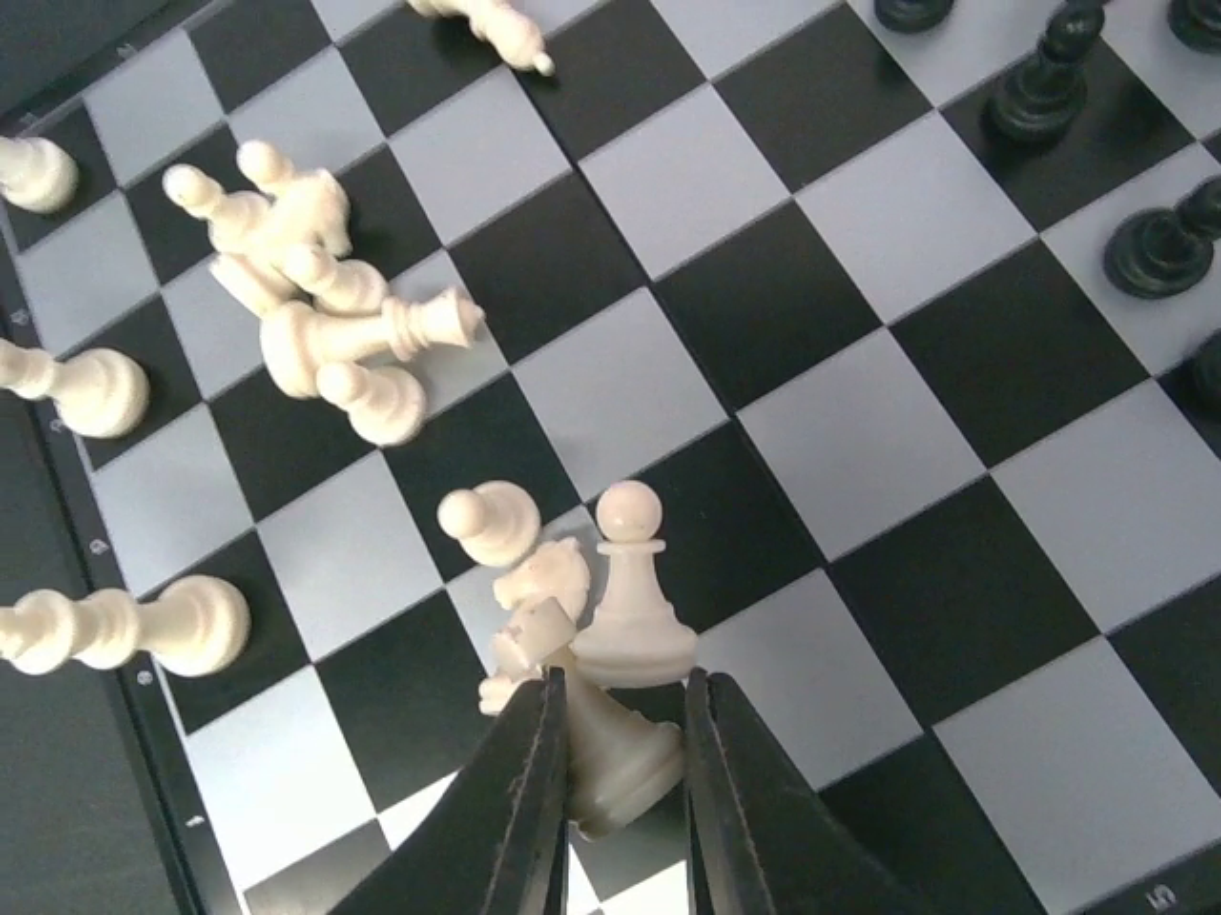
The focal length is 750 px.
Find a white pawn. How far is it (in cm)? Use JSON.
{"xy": [100, 389], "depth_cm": 15.7}
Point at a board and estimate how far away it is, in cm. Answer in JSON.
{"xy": [783, 296], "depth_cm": 14.1}
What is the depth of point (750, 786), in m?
0.06
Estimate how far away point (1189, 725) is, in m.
0.12
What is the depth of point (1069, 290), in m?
0.13
